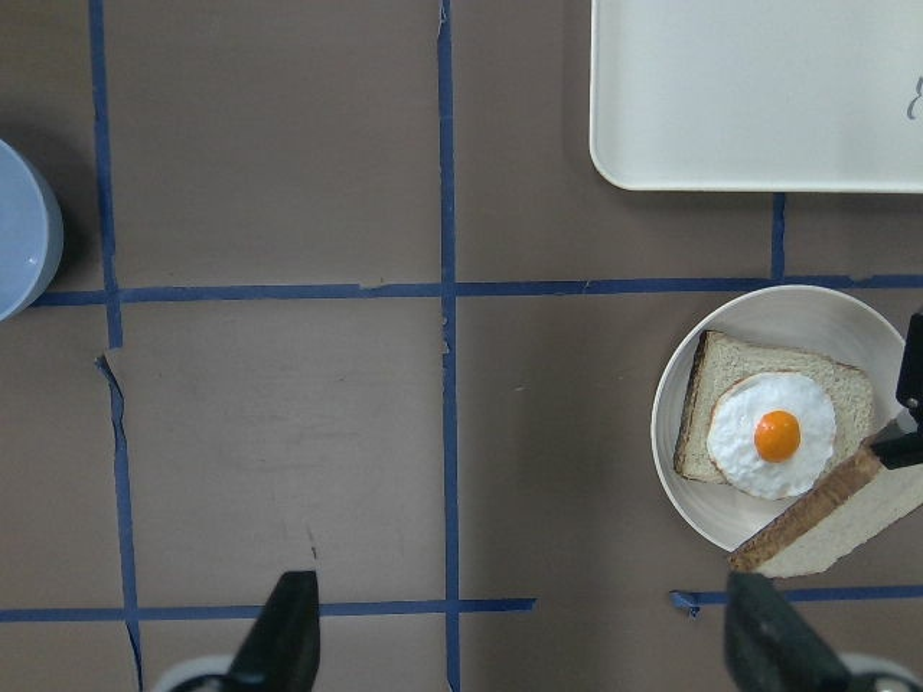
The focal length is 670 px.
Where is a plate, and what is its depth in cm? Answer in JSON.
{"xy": [812, 317], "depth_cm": 47.8}
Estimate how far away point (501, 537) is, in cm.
50.0
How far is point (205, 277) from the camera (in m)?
0.478
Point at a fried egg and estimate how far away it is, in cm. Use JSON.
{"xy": [773, 421], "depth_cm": 46.5}
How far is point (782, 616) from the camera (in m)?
0.123
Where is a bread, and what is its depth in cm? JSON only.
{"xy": [860, 498], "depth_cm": 36.3}
